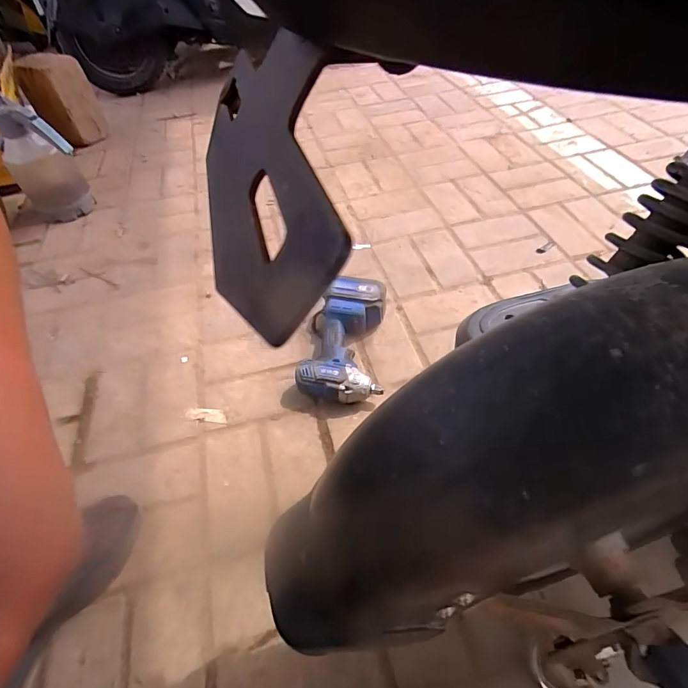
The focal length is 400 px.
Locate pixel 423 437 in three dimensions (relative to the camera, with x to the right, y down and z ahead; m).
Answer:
(0.041, 0.048, 0.206)

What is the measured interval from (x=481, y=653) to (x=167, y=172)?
1.356 metres

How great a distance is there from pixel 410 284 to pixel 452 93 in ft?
3.202

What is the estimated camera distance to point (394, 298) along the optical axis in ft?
2.706

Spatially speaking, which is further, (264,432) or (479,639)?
(264,432)

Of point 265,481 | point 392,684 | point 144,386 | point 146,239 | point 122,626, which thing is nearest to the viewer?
point 392,684

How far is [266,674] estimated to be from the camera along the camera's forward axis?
463 mm

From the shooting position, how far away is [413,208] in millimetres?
1022

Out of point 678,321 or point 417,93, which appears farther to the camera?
point 417,93

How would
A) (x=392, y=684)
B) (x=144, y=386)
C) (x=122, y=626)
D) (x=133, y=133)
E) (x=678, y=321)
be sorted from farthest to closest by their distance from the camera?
(x=133, y=133) > (x=144, y=386) > (x=122, y=626) > (x=392, y=684) > (x=678, y=321)

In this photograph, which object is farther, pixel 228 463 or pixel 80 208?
pixel 80 208

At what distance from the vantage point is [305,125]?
1420 millimetres

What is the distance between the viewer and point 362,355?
74.3 centimetres

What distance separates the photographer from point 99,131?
136.1cm

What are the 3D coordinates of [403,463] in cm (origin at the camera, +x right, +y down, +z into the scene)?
(3.1, 6.2, 21.1)

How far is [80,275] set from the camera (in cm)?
93.5

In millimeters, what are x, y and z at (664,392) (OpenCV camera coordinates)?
(131, 20, 165)

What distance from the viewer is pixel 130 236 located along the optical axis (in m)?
1.043

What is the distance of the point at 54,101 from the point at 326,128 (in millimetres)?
853

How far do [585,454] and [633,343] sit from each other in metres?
0.053

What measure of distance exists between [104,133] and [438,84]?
1145 millimetres

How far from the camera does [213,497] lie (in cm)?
62.9

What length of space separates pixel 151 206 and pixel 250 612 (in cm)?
106.9
